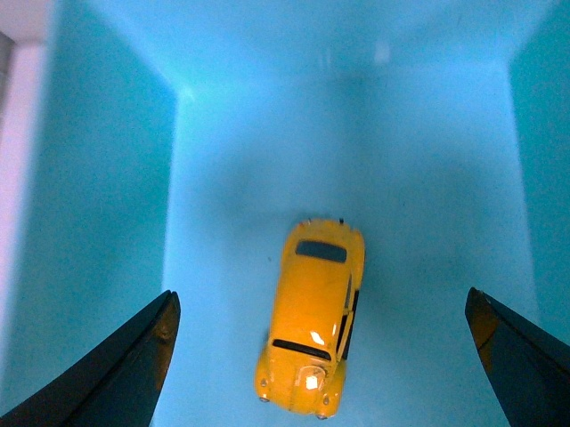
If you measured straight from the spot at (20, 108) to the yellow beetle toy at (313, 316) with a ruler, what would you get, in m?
Roughly 0.295 metres.
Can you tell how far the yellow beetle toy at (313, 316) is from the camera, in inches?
Approximately 6.8 inches.
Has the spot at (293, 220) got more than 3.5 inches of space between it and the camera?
yes
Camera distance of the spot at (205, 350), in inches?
Approximately 8.6 inches.
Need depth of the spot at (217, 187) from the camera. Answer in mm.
238 millimetres from the camera.
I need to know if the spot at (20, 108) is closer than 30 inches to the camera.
yes
